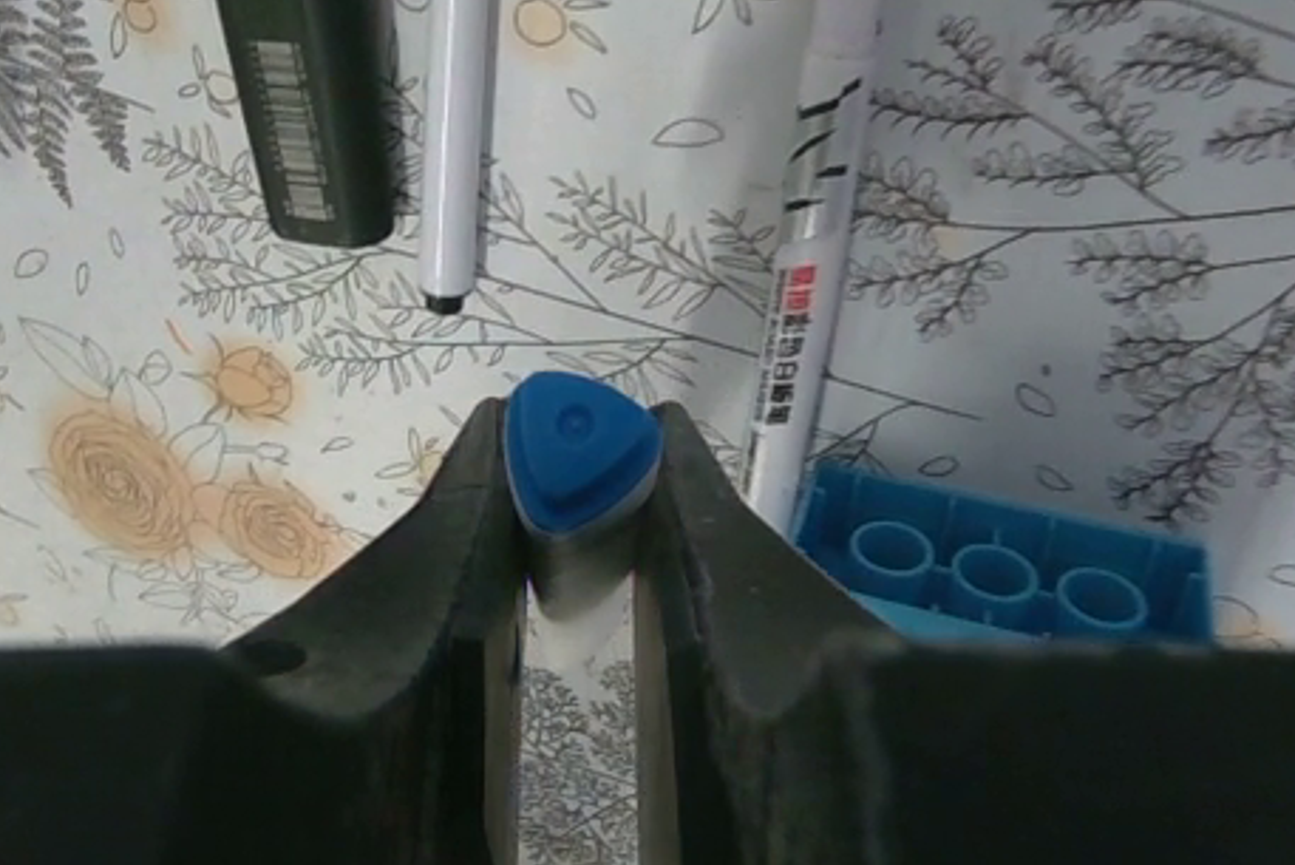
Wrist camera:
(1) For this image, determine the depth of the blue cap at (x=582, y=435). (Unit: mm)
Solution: ~119 mm
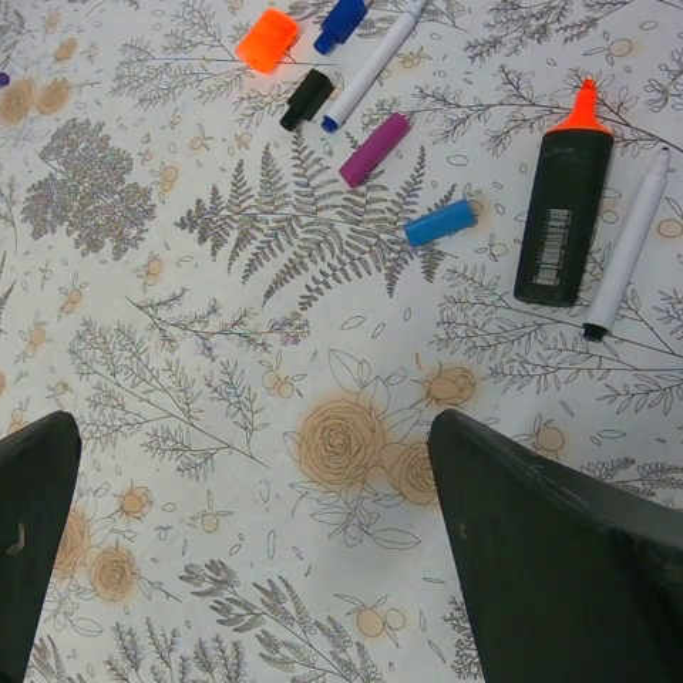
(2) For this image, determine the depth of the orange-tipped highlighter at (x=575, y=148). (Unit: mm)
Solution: ~253 mm
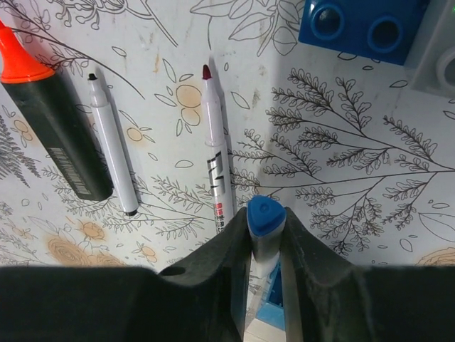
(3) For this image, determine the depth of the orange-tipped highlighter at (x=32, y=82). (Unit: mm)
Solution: ~137 mm
